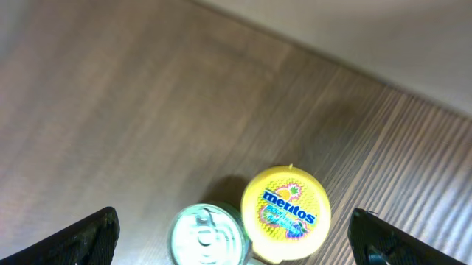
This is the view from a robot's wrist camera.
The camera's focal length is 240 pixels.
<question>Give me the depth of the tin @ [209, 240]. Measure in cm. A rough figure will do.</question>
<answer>Approx. 22 centimetres.</answer>
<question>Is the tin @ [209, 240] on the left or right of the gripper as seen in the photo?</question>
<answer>Left.</answer>
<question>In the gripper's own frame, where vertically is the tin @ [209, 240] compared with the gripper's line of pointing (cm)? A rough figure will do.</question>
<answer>11 centimetres down.</answer>
